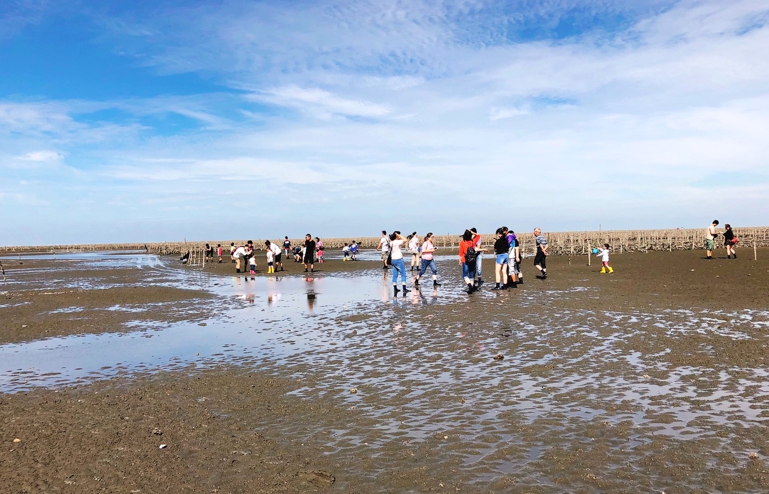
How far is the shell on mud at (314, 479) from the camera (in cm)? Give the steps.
Edge pixels: (300, 477), (334, 477)
True size ≈ 33.1 cm
Size in the image = 334 − 300 = 34 px
Focal length ≈ 560 px
Depth = focal length × true size ÷ size in the image = 560 × 33.1 ÷ 34 = 545.2 cm
